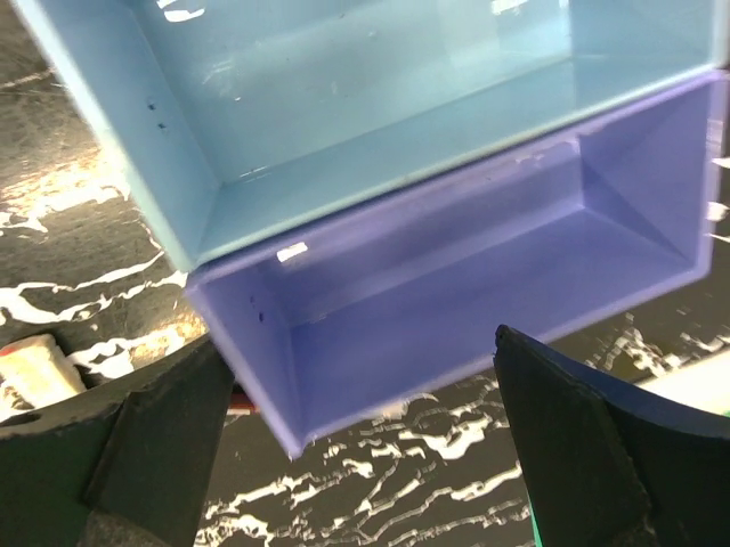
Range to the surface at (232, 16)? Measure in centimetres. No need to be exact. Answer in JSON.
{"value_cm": 16}
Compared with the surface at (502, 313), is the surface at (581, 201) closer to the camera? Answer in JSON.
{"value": false}
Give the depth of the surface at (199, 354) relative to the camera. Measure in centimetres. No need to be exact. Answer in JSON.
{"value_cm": 12}
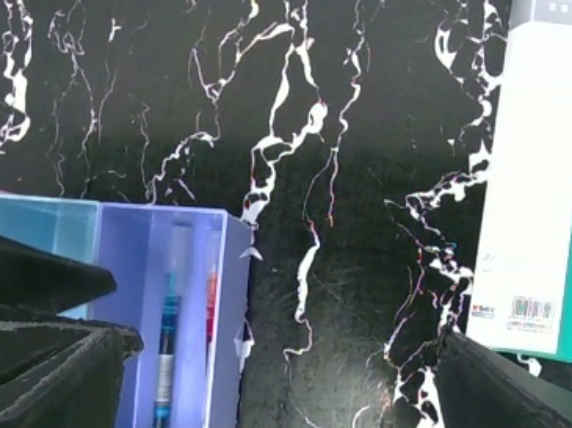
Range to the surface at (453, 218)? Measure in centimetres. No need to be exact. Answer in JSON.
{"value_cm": 37}
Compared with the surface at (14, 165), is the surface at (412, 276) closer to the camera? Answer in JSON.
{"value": true}
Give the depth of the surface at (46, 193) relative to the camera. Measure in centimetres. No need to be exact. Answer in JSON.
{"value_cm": 43}
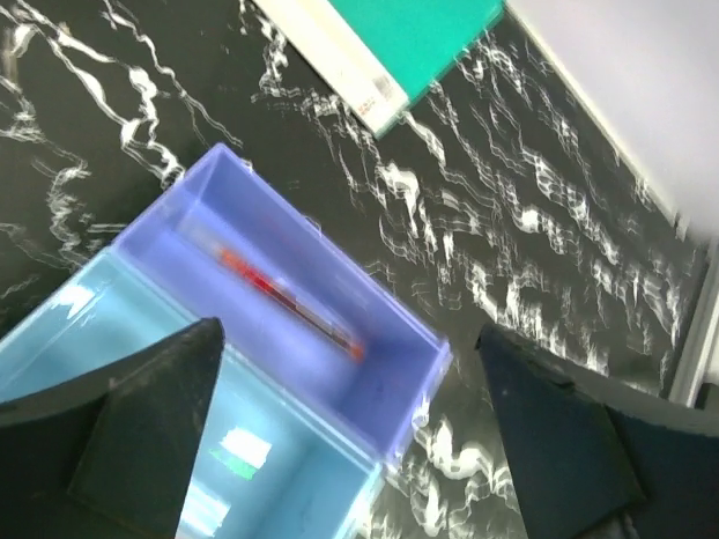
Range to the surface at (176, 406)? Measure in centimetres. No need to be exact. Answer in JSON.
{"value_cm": 11}
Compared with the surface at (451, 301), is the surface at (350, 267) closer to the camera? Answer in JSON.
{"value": true}
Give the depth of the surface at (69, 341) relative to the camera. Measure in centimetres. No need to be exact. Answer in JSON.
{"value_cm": 24}
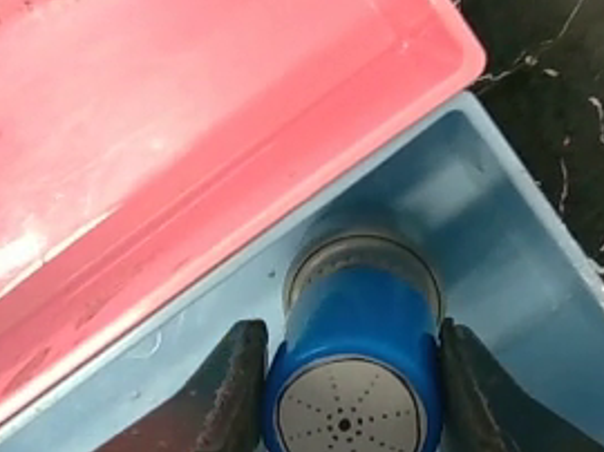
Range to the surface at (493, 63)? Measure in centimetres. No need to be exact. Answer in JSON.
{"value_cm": 19}
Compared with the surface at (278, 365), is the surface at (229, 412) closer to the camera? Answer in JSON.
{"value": true}
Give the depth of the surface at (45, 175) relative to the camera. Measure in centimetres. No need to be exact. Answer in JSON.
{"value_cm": 19}
